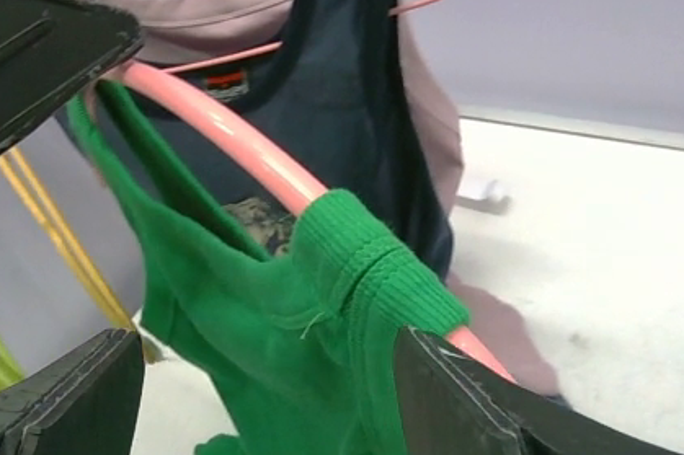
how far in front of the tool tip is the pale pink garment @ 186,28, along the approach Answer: roughly 0.396 meters
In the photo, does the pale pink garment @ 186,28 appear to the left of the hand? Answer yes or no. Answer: yes
